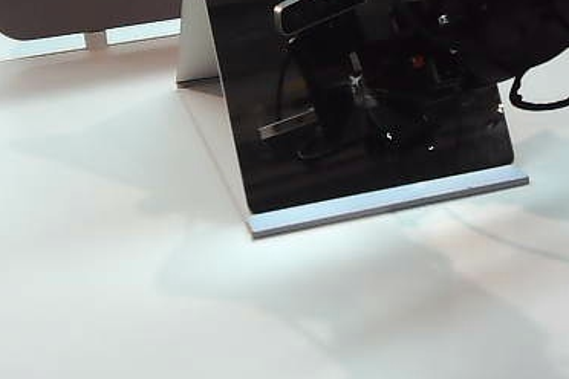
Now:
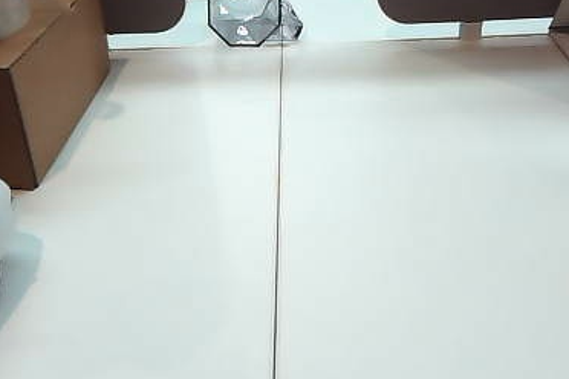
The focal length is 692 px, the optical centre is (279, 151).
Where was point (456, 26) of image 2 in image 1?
[80, 37]
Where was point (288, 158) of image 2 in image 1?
out of view
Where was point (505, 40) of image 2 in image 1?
[135, 45]
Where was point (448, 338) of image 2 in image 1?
[46, 354]
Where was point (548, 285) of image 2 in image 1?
[147, 274]
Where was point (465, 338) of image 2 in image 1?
[63, 349]
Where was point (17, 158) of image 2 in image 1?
out of view
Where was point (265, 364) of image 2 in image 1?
out of view
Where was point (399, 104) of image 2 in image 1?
[19, 125]
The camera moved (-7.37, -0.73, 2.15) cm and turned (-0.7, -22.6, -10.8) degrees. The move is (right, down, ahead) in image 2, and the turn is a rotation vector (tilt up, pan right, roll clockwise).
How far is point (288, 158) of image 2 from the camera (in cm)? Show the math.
Match in image 1: out of view, so can't triangulate
Estimated depth ~ 51.5 cm
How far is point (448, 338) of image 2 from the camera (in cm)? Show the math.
Match in image 1: (46, 354)
Lens distortion: small
Without the rotation = (46, 354) rotated by (0.7, 22.6, 10.8) degrees = (295, 314)
Parallax in x = 295 - 448 = -153 px
Pixels from centre = 295 - 279 = 16 px
Depth = (focal length * move right - pixels from centre * move ahead) / parallax = (692 * (-7.37) - 16 * 2.15) / (-153) = (-5100.04 - 34.4) / (-153) = -5134.44 / (-153) = 33.6 cm
